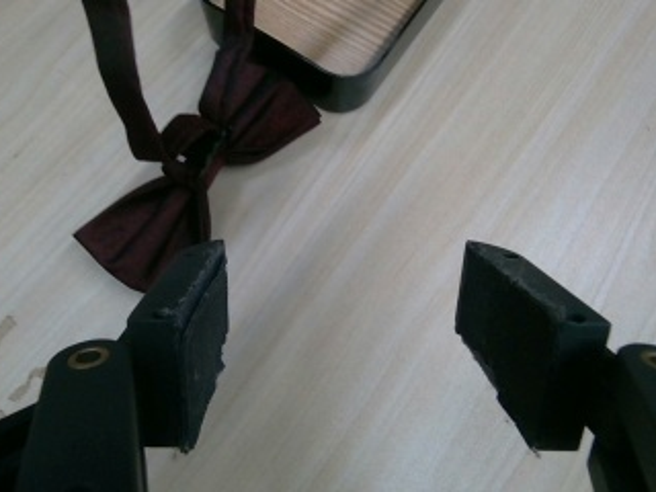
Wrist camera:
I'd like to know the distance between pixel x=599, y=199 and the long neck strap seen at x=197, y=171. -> 190 mm
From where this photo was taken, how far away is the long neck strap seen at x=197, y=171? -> 189 mm
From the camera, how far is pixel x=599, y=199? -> 221 mm
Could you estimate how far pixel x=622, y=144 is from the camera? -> 230 mm
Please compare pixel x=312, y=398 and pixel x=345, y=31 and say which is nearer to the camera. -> Pixel x=312, y=398
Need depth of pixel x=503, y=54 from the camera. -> 238 mm
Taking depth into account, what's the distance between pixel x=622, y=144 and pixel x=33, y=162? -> 288 mm
